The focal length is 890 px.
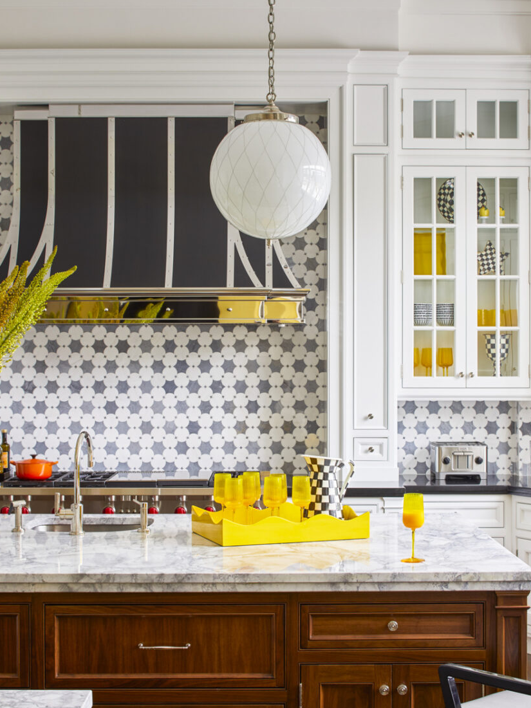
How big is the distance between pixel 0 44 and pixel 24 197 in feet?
2.57

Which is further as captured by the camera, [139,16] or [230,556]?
[139,16]

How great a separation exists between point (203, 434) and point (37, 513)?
3.54ft

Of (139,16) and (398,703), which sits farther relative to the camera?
(139,16)

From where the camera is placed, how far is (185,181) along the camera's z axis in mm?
4456

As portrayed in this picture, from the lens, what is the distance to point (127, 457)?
481 centimetres

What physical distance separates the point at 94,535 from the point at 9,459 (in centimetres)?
208

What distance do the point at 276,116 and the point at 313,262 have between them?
2.38m

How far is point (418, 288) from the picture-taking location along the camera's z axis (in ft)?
15.1

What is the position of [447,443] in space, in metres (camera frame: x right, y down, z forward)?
(0.95, 0.47, 4.63)

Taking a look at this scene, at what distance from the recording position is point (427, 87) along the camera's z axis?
4587mm

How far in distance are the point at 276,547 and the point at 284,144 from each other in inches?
45.7

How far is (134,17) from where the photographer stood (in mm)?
4523

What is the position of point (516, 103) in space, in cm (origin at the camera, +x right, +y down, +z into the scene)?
(130, -129, 460)

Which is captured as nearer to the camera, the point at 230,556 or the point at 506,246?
the point at 230,556

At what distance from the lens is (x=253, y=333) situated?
484 cm

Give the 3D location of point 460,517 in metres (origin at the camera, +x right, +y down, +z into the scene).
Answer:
(0.68, 0.57, 3.09)

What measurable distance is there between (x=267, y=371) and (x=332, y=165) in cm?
114

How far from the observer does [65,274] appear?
8.22 feet

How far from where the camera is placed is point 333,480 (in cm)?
276

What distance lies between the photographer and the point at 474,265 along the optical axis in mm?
4559
